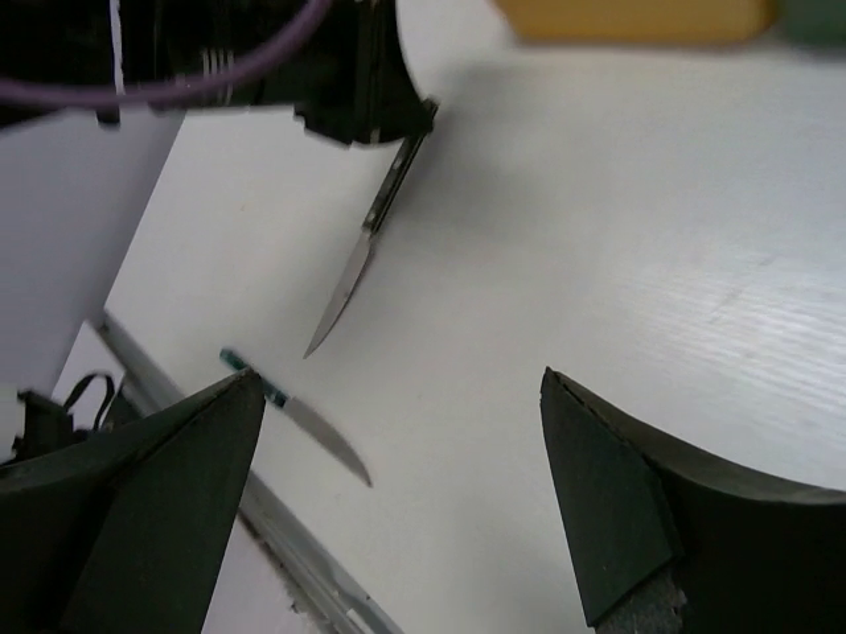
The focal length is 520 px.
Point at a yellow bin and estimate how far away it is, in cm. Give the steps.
Pixel: (600, 20)
Edge pixels: (509, 21), (772, 21)
Span in the image = 772 - 509 = 263 px
True span ~ 16.6 cm
Distance from the camera = focal length * true span / span in the image = 520 * 16.6 / 263 = 32.8 cm
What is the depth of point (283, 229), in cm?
51.0
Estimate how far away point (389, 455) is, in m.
0.365
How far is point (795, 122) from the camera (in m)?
0.260
